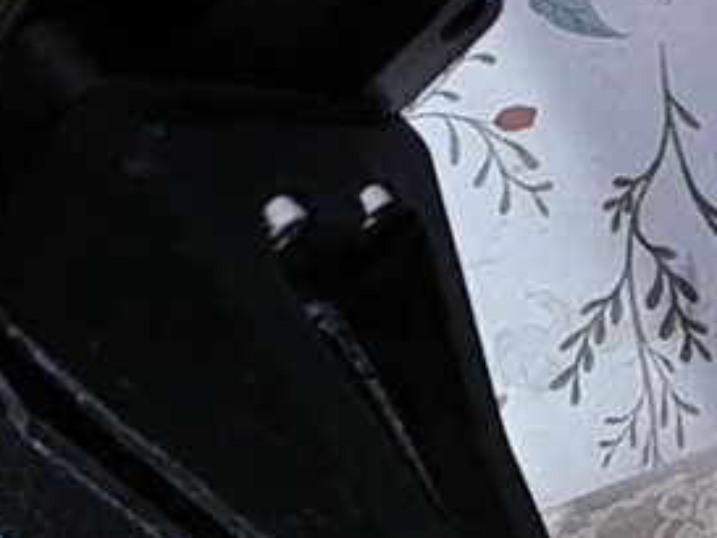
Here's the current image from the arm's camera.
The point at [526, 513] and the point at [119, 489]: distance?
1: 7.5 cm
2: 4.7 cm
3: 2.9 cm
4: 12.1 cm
2: 4.7 cm
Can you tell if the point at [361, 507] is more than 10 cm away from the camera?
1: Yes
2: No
2: No
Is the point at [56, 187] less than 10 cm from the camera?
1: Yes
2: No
1: Yes
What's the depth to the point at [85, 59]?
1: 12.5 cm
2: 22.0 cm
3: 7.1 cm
3: 7.1 cm
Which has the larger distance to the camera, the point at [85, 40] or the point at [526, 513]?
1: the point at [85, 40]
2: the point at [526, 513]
2: the point at [526, 513]
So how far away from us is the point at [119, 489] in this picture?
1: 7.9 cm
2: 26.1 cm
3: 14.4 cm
1: 7.9 cm
